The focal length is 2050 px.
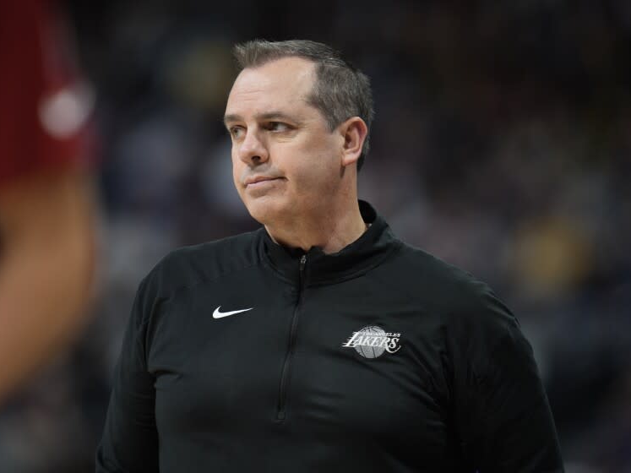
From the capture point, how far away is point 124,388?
4.58 metres

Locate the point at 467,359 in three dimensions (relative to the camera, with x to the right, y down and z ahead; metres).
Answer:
(0.31, 0.25, 4.21)

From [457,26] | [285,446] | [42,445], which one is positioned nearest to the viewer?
[285,446]

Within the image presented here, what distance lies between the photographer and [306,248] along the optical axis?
4504 mm

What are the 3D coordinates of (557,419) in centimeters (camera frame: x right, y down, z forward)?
(142, 107, 1203)

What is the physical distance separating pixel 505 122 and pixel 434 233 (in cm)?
142

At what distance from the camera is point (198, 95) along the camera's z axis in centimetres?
1569

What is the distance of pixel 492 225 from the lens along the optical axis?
13567mm

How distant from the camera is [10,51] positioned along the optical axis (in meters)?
4.56

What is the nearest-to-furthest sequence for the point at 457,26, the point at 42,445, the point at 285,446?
the point at 285,446 → the point at 42,445 → the point at 457,26

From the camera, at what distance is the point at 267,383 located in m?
4.13

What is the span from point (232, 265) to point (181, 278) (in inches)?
4.7

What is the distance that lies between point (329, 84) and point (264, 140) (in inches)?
8.8

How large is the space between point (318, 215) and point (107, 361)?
850cm

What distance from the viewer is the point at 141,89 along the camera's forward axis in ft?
51.7

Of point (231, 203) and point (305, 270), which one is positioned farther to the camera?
point (231, 203)

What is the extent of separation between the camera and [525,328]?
12496 mm

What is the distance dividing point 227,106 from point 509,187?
9568mm

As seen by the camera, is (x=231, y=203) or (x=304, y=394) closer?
(x=304, y=394)

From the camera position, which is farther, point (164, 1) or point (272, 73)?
point (164, 1)

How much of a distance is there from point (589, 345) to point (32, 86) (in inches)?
310

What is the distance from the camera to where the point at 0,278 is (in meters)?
4.64

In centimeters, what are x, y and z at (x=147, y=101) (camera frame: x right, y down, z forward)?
(-128, -102, 1562)
